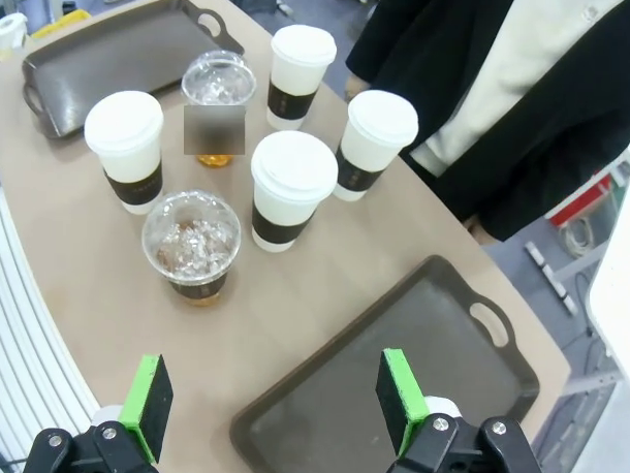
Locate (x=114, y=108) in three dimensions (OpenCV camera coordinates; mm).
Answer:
(-220, -141, 354)

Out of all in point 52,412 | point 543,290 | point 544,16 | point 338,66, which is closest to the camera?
point 544,16

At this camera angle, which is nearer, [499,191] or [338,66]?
[499,191]

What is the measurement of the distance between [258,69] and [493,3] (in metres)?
0.431

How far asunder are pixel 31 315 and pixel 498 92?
83.5 cm

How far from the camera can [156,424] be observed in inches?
3.76

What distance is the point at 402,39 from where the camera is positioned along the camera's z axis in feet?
1.872

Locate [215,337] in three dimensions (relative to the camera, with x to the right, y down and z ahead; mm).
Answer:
(-122, 123, 436)

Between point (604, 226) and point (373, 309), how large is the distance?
2.832 metres

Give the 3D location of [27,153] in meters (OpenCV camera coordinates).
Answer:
(-0.469, -0.139, 0.472)

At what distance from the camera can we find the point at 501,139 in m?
0.515

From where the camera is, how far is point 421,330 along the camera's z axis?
499 mm

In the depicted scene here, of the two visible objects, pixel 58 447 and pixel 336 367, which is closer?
pixel 58 447

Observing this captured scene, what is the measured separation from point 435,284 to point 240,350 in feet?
0.974

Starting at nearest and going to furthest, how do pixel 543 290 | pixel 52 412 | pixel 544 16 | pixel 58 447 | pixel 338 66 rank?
1. pixel 58 447
2. pixel 544 16
3. pixel 52 412
4. pixel 543 290
5. pixel 338 66

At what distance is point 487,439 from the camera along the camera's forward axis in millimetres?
77

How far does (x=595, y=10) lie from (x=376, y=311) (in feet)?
1.664

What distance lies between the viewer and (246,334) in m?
0.447

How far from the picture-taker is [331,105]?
653 millimetres

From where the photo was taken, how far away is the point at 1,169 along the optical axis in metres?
0.448

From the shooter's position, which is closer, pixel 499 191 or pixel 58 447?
pixel 58 447

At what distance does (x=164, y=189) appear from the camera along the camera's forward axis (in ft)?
1.658

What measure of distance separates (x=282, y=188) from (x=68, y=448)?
1.012 feet
